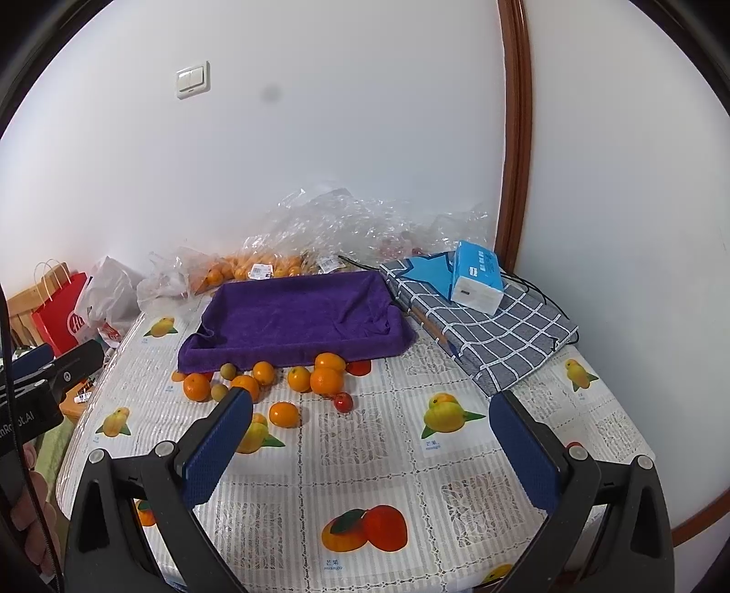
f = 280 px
Query: please estimate depth for the spot at pixel (x=589, y=371)
Report lengths in centimetres. Tell me briefly.
Result: The spot at pixel (x=589, y=371) appears at a camera distance of 36.0 centimeters.
Query: What distance separates the spot at pixel (x=558, y=202) from the camera (centimetres)? Tell me briefly.
Result: In camera coordinates, the spot at pixel (x=558, y=202) has a depth of 51.7 centimeters.
Query: depth check: the purple towel near (x=297, y=320) beyond the small red fruit near (x=343, y=400)?
Result: Yes
Query: Tell me if the blue tissue pack near (x=476, y=278) is nearer to the camera than 60 centimeters.
Result: Yes
Query: Could you check if the checked cloth bag near (x=492, y=329) is closer to the camera than 30 centimeters?
Result: No
Query: Work out how far the spot at pixel (x=317, y=507) is from the camera's viewpoint. Report lengths in centimetres. Tell me briefly.
Result: From the viewpoint of this photo, the spot at pixel (x=317, y=507) is 22.9 centimeters away.
